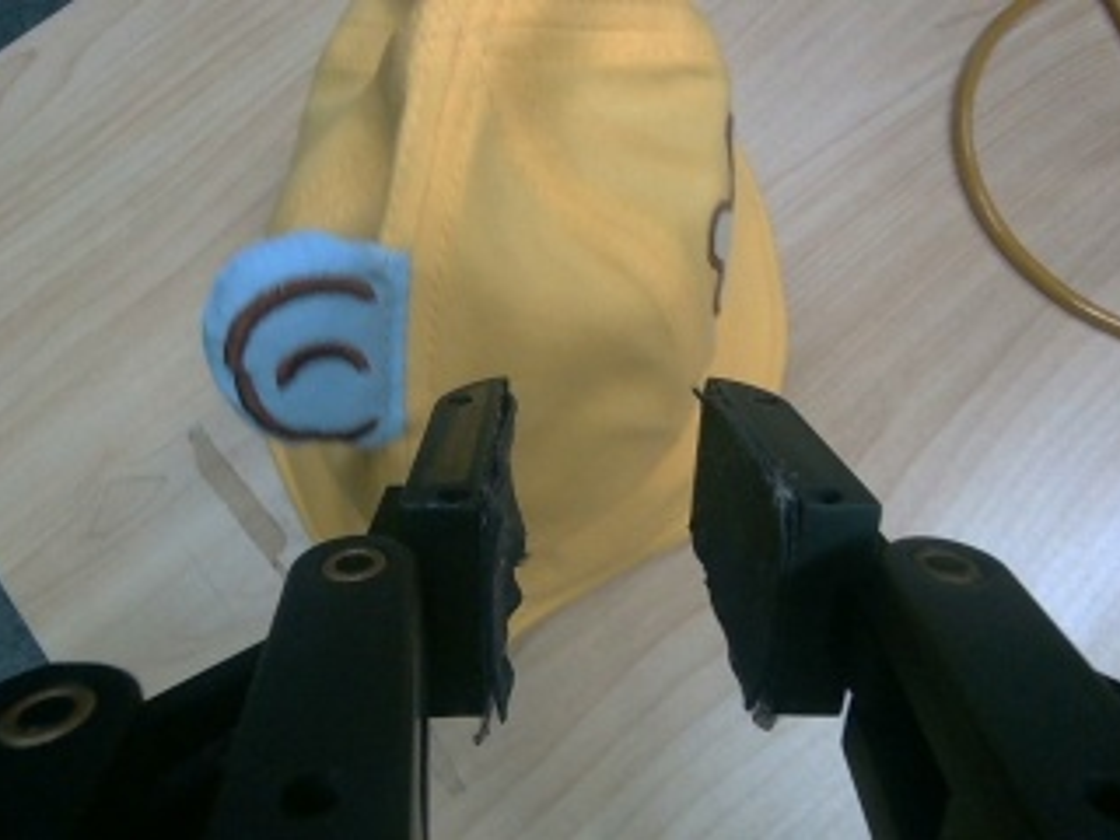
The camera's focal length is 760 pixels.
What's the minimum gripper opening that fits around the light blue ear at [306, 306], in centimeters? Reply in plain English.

The real-world width of the light blue ear at [306, 306] is close to 4 cm.

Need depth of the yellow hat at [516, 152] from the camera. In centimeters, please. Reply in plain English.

In this image, the depth of the yellow hat at [516, 152] is roughly 15 cm.

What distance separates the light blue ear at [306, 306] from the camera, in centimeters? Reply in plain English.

The estimated depth of the light blue ear at [306, 306] from the camera is 14 cm.

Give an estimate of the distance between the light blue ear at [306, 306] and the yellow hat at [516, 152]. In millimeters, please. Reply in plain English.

A straight line from the light blue ear at [306, 306] to the yellow hat at [516, 152] would be 51 mm long.

